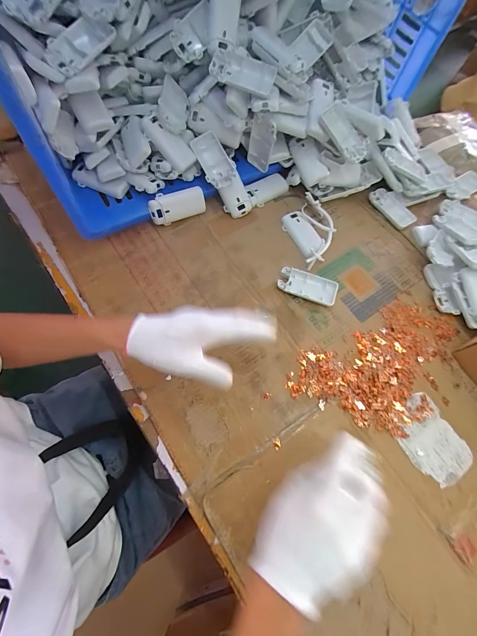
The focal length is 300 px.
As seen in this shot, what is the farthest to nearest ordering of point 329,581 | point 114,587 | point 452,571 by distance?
point 114,587 > point 452,571 > point 329,581

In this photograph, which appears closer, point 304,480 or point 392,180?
point 304,480

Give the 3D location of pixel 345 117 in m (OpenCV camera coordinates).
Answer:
(0.174, -0.325, 0.485)

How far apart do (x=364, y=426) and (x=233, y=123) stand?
507mm

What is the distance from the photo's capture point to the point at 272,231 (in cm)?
54.3

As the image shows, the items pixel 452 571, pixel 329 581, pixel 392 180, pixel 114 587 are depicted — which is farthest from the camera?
pixel 392 180

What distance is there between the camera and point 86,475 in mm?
437

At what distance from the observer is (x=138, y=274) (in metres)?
0.493

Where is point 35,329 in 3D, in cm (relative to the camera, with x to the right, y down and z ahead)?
(-25.1, 1.4, 36.9)

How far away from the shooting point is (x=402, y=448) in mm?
414

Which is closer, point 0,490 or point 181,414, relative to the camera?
point 0,490

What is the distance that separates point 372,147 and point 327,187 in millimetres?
112

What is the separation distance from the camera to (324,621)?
344 millimetres

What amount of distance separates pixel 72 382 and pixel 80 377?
15mm

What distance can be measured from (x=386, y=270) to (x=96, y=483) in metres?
0.580

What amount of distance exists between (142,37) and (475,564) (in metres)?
0.830

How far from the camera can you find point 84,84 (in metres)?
0.397

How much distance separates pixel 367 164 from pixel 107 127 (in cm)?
45.3

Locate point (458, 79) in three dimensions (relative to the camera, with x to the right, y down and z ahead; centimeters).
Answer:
(118.3, -127.9, 160.6)

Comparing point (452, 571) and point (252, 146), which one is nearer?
point (452, 571)

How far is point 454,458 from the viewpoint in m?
0.411

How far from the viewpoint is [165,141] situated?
0.482 m

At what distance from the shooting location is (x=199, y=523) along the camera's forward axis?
1.225 ft
